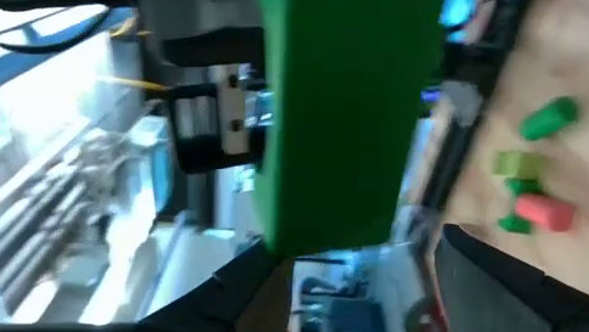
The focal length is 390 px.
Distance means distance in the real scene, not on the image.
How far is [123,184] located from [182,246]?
1.079 meters

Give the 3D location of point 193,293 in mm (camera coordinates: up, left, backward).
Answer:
(-22, 17, -67)

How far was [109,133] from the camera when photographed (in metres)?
4.096

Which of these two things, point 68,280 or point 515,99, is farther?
point 68,280

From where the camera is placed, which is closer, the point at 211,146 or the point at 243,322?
the point at 243,322

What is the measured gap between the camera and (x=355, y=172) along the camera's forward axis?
7.9 cm

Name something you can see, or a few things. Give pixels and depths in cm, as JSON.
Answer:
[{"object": "green block", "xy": [341, 100], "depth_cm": 7.2}]

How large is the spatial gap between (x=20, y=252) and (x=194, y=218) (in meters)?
2.104

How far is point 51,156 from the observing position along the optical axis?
3.339m

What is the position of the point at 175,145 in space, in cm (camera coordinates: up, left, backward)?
(0.9, 5.2, -17.9)

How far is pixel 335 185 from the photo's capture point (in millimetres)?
80

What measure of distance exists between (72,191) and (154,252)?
1.314 m

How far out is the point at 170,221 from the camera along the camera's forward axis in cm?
501.5

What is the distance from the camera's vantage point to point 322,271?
4.533 metres

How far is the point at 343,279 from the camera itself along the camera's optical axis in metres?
4.377

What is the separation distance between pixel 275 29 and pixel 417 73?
0.027 m

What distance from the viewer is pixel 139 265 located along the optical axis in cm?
445.4

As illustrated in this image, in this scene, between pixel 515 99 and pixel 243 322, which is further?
pixel 515 99
